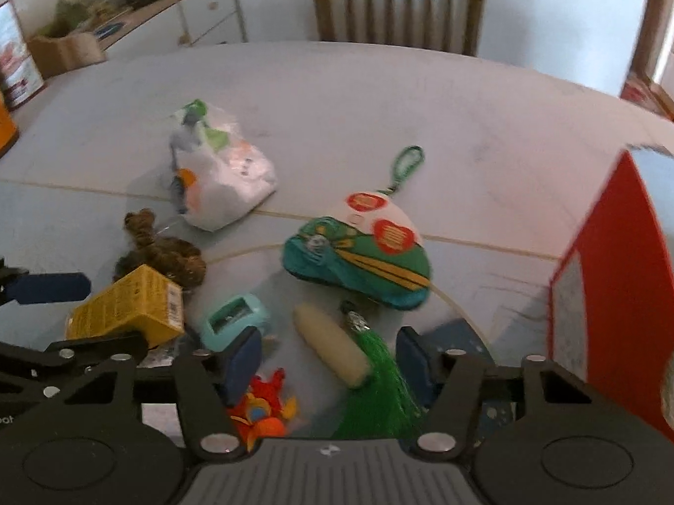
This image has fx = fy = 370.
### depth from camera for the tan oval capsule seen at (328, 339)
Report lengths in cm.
17.8 cm

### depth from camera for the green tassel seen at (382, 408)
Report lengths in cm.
16.8 cm

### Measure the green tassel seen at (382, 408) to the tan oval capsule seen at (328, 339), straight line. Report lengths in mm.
44 mm

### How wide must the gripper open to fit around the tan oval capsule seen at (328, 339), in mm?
18 mm

